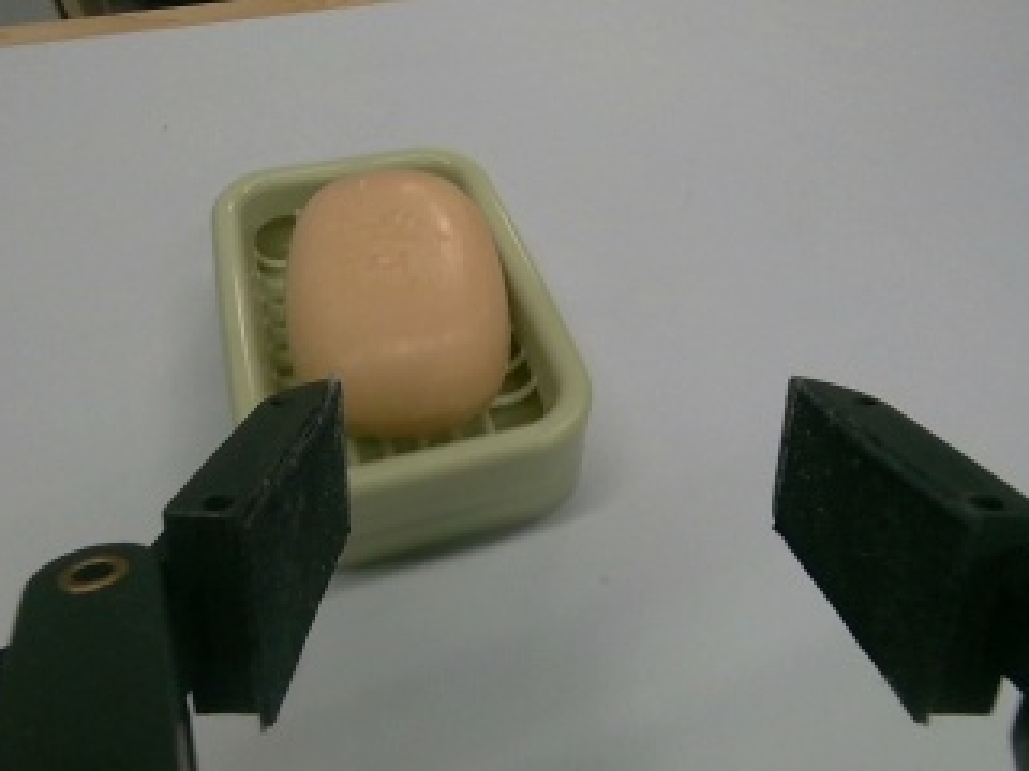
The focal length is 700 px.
What gripper opening do I need for the peach-coloured oval soap bar seen at (397, 297) in centimeters? A rough figure will do. Spell it out.
=> Five centimetres.
What distance separates the pale green soap dish seen at (567, 422) from the camera in centimeters? A rough figure will do. Spell it out.
=> Sixteen centimetres.
What depth would a depth sensor at the camera report for the peach-coloured oval soap bar seen at (397, 297) in centimeters? A rough figure will do. Spell it out.
=> Seventeen centimetres.
